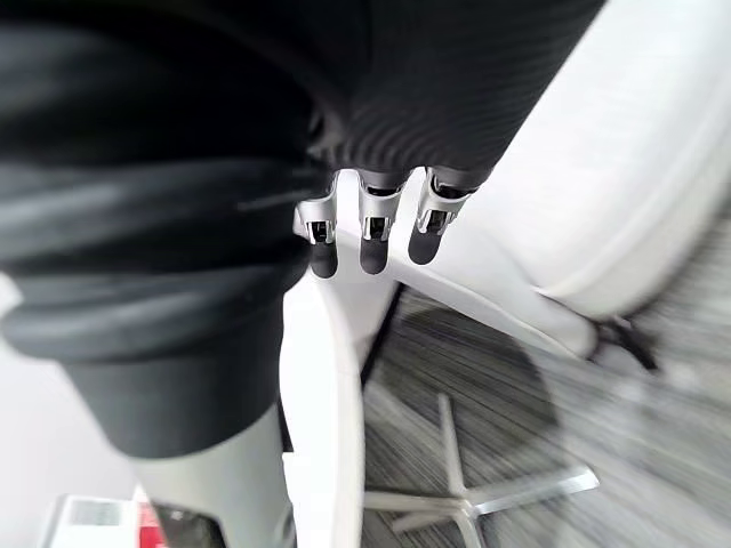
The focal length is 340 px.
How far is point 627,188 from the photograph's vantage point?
0.30m

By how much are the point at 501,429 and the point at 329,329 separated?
56.0cm

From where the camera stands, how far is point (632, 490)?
49.9cm

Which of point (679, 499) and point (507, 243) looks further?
point (679, 499)

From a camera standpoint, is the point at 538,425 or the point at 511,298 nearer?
the point at 511,298

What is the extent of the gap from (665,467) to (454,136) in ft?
2.16

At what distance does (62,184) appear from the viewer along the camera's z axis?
3.8 centimetres

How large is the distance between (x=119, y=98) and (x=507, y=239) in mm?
374

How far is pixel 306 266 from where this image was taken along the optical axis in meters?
0.06

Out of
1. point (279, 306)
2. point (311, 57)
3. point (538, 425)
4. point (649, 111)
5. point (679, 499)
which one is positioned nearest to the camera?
point (311, 57)

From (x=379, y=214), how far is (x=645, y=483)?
0.63 metres

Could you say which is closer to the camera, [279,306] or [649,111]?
[279,306]

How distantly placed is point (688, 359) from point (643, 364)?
6.2 centimetres

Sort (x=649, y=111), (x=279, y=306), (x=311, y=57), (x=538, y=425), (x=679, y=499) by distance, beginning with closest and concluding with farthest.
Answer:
(x=311, y=57), (x=279, y=306), (x=649, y=111), (x=679, y=499), (x=538, y=425)

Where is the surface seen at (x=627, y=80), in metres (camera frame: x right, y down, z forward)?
(0.242, -0.183, 0.298)

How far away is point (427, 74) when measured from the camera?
4.9 cm

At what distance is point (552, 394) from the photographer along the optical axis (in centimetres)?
63.7

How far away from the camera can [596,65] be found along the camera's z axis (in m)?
0.32

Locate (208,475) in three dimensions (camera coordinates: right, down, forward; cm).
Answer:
(-2.7, 3.5, 6.4)

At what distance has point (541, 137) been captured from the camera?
1.150 feet

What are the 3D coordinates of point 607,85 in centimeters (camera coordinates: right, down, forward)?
(23.2, -18.6, 31.0)

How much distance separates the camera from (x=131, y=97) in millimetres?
36

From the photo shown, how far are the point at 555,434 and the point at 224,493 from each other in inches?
27.54
